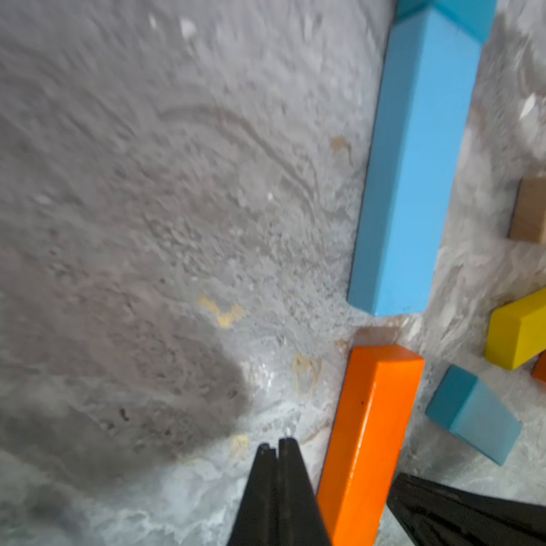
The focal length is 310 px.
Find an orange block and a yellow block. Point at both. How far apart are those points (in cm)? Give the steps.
Orange block: pixel (383, 374), depth ~ 11.1 cm
Yellow block: pixel (532, 323), depth ~ 16.7 cm
Difference across the image ~ 10.1 cm
Depth difference = 16.7 - 11.1 = 5.6 cm
Total distance = sqrt(difference across the image**2 + depth difference**2) = sqrt(10.1**2 + 5.6**2) = 11.5 cm
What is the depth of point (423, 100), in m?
0.092
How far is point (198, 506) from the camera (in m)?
0.103
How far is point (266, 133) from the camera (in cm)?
8.5
